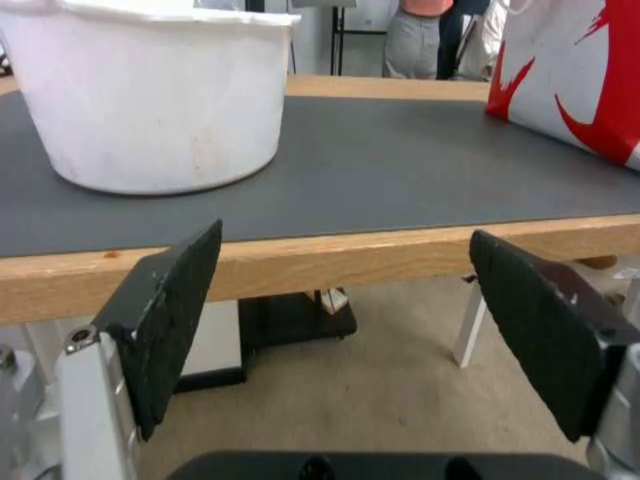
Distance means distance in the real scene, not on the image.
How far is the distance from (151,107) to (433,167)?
0.262 metres

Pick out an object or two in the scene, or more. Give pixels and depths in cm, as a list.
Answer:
- bowl [153, 101]: 20.9 cm

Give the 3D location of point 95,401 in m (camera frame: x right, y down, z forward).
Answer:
(-0.045, 0.024, 0.064)

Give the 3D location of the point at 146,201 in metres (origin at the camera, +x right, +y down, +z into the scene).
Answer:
(-0.131, -0.022, 0.242)

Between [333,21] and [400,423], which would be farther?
[333,21]

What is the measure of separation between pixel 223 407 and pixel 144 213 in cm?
92.5

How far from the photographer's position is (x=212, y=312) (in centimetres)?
101.7

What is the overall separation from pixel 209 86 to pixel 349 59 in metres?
2.836

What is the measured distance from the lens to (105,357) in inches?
2.86

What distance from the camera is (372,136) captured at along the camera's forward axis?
1.328ft

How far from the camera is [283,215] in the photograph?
0.241m

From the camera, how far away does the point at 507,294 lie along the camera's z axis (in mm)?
102

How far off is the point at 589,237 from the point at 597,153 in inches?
6.36

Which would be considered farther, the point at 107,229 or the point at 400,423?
the point at 400,423

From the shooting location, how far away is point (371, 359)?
3.923 feet

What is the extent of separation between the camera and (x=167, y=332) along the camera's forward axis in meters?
0.090

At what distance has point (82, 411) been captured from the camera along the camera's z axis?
62mm

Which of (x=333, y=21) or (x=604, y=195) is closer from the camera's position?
(x=604, y=195)
